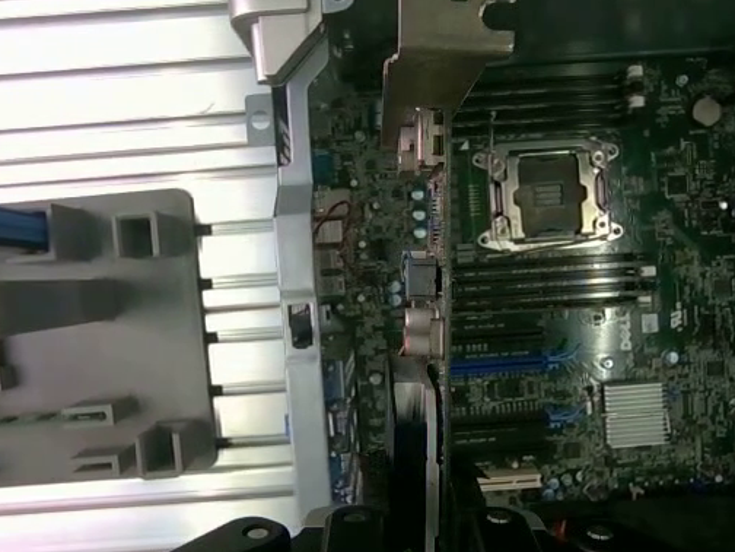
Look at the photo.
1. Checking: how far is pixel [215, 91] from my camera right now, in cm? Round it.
I'd say 43 cm.
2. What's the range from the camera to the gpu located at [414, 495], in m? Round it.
The depth is 0.13 m.
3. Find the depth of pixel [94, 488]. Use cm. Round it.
43 cm.
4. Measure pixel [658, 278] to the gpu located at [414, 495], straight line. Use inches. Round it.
Straight line: 13 in.
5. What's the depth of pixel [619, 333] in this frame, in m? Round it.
Looks like 0.40 m.
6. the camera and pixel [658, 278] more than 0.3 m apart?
Yes
